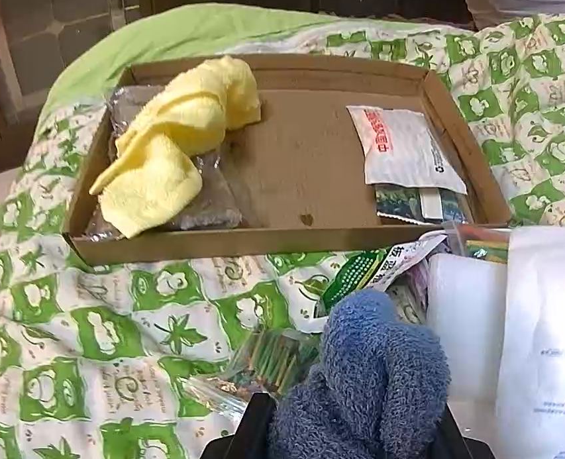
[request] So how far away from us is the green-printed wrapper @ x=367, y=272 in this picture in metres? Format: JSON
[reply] {"result_m": 0.232}
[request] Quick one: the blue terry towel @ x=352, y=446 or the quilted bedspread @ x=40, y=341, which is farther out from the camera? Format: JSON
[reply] {"result": "quilted bedspread"}
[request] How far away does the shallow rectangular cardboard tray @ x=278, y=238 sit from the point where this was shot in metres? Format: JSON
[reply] {"result_m": 0.251}
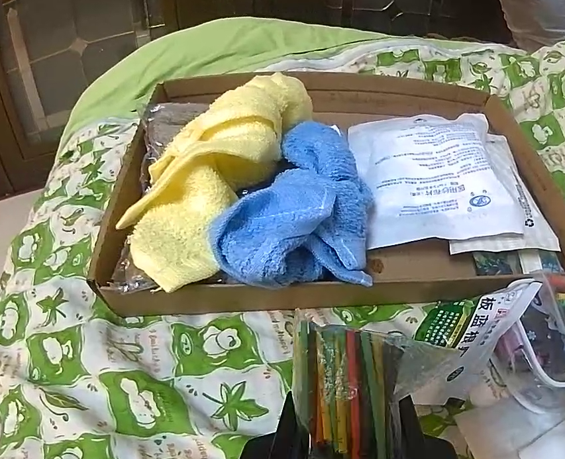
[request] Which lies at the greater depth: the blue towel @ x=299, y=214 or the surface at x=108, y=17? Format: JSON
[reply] {"result": "surface at x=108, y=17"}
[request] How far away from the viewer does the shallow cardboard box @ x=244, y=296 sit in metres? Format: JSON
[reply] {"result_m": 0.206}
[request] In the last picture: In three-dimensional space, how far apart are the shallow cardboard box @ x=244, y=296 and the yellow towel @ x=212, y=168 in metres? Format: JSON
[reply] {"result_m": 0.068}
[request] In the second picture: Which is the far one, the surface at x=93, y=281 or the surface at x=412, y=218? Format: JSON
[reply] {"result": "surface at x=412, y=218"}
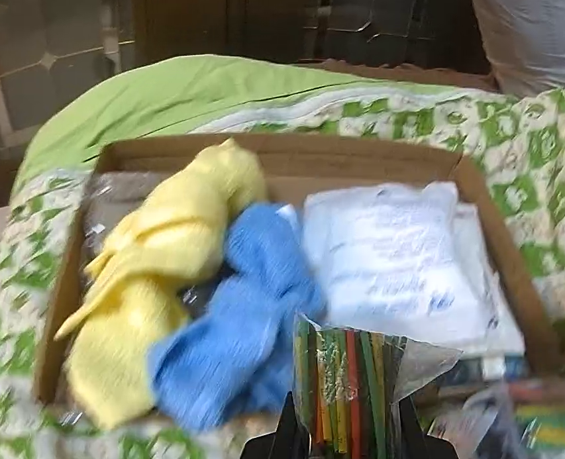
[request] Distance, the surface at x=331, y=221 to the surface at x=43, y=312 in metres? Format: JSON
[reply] {"result_m": 0.200}
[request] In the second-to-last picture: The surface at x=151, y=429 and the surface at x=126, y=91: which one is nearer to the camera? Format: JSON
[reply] {"result": "surface at x=151, y=429"}
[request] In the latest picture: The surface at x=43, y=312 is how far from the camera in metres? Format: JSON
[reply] {"result_m": 0.228}
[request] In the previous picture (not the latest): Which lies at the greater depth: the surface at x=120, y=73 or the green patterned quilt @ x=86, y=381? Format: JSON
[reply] {"result": "surface at x=120, y=73"}
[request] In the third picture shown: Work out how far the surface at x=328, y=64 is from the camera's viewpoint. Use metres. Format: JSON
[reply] {"result_m": 0.635}
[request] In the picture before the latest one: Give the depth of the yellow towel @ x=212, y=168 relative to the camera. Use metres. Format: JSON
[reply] {"result_m": 0.211}
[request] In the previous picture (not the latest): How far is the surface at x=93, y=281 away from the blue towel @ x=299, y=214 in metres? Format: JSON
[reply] {"result_m": 0.109}
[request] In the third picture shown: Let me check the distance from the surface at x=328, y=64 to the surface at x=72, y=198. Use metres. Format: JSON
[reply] {"result_m": 0.466}
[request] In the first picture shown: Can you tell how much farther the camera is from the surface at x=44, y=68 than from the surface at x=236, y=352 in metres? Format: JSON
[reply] {"result_m": 0.773}
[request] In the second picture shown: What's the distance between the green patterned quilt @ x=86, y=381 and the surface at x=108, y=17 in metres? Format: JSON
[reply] {"result_m": 1.028}
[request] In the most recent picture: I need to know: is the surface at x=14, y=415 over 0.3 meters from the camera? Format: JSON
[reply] {"result": false}
